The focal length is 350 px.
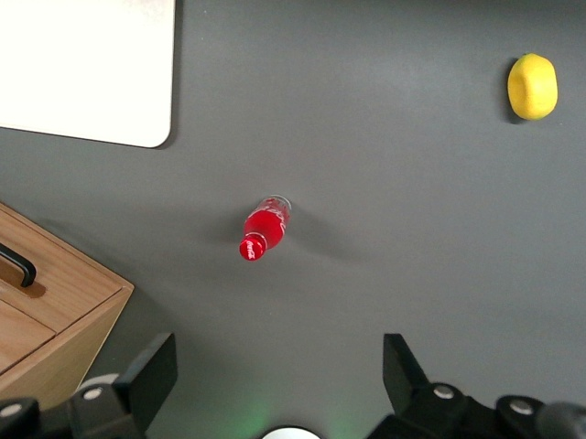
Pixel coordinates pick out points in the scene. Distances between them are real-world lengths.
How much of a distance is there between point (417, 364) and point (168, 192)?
537 millimetres

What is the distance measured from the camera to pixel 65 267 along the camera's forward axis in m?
0.567

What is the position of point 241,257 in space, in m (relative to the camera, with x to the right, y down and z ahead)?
(-0.095, 0.064, 0.599)

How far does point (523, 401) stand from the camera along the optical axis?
3.48 inches

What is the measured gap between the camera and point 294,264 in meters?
0.595

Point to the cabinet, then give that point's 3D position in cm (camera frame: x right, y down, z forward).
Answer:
[55,312], at (-33.5, 12.8, 48.4)

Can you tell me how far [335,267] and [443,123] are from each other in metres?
0.280

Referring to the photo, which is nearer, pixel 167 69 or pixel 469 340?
pixel 167 69

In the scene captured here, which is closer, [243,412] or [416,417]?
[416,417]

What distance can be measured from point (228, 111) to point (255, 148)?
0.069 metres

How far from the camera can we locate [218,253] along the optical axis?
0.600 m

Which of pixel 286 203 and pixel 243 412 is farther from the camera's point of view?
pixel 243 412

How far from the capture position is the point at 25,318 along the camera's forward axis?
450 millimetres

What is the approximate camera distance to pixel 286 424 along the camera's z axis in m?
0.682

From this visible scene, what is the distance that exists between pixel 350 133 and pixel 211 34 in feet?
0.821

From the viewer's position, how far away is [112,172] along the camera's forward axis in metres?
0.575

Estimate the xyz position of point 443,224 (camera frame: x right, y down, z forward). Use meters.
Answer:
(0.233, 0.007, 0.560)

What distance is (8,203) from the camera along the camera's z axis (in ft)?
1.976
